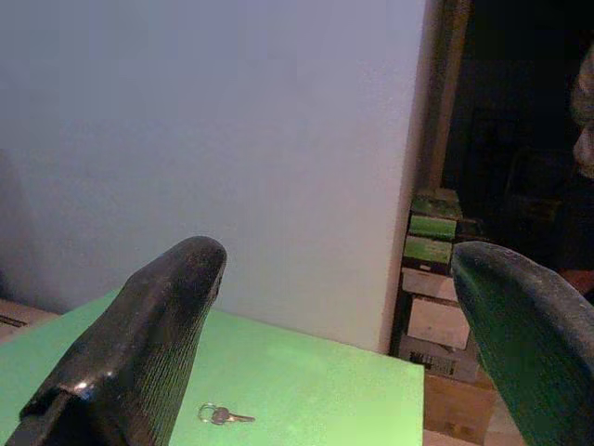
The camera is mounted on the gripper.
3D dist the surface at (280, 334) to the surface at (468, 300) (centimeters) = 55.7
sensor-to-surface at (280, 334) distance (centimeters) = 62.3
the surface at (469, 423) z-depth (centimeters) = 100.8
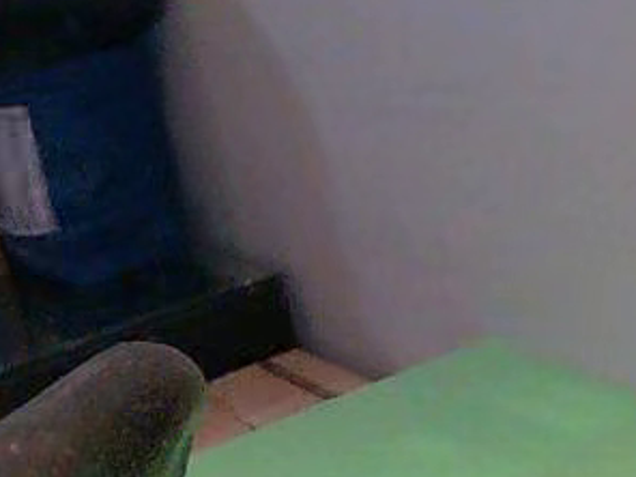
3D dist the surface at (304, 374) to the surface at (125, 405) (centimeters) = 95.6
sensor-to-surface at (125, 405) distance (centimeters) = 8.6
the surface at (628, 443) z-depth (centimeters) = 62.3
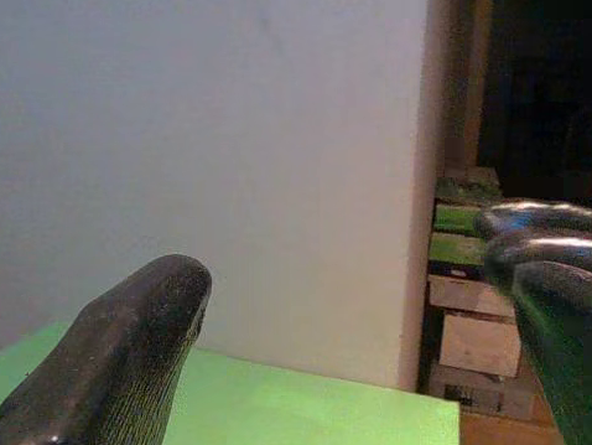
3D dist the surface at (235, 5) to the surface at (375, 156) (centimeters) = 21.8
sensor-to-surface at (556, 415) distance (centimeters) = 8.6
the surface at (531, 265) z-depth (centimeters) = 9.6
